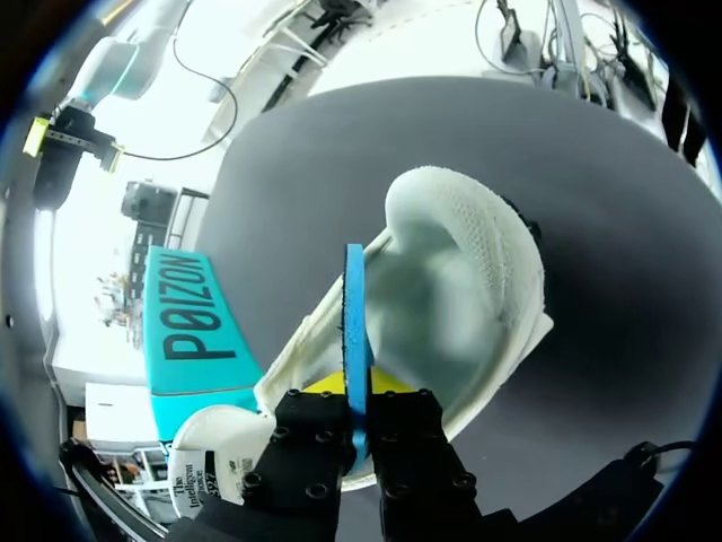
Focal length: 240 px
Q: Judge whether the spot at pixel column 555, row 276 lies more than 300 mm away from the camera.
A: Nope
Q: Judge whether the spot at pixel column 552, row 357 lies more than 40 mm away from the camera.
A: Yep
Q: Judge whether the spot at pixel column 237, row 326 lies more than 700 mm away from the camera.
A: Nope
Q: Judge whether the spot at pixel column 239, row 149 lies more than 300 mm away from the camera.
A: Yep
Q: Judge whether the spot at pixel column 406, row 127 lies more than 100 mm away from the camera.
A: Yep
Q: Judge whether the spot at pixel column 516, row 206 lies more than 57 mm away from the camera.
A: Yep
